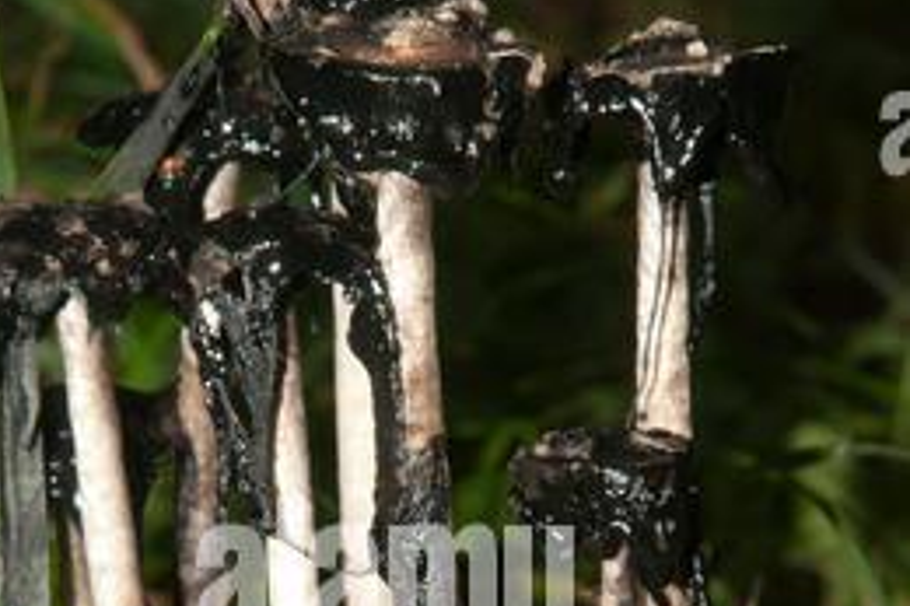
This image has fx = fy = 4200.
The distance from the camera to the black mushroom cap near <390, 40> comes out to 627 mm.
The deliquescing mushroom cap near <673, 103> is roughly 37 mm across.
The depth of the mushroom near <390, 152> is 628 mm.
